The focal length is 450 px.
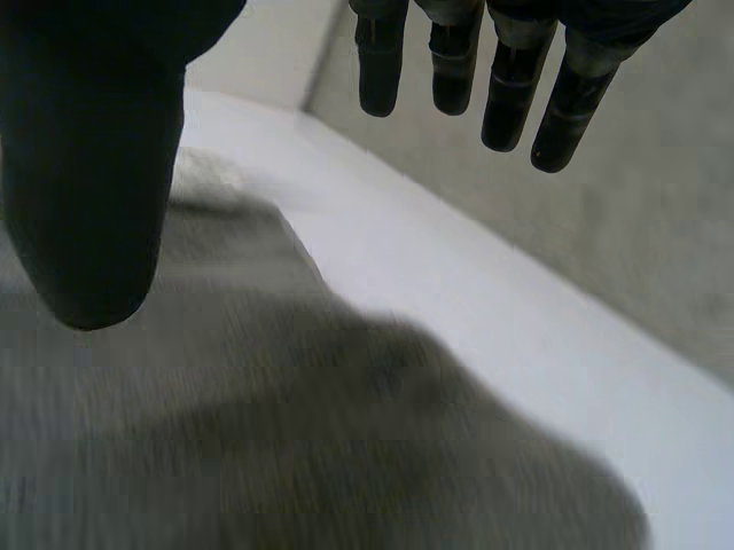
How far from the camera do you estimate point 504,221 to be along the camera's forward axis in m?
0.70

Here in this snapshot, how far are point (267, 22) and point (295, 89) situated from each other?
5.48 inches

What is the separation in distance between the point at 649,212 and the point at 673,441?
299 millimetres

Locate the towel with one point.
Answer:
(287, 435)

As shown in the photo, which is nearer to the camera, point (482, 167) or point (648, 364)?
point (648, 364)

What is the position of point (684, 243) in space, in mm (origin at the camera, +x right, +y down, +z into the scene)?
(396, -34, 552)

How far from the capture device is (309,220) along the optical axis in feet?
1.65

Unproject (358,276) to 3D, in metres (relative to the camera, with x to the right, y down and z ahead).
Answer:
(-0.004, 0.005, 0.443)

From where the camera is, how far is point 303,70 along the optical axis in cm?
89.0

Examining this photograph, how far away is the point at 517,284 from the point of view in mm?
571

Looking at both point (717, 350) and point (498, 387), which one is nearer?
point (498, 387)

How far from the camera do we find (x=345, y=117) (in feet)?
2.91

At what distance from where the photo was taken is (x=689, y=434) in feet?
1.38

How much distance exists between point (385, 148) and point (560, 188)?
1.058 feet

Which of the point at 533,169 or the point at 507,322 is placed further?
the point at 533,169

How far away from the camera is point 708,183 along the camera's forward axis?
1.745 feet

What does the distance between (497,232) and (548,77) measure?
0.758ft

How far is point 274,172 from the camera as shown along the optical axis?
56.7 centimetres
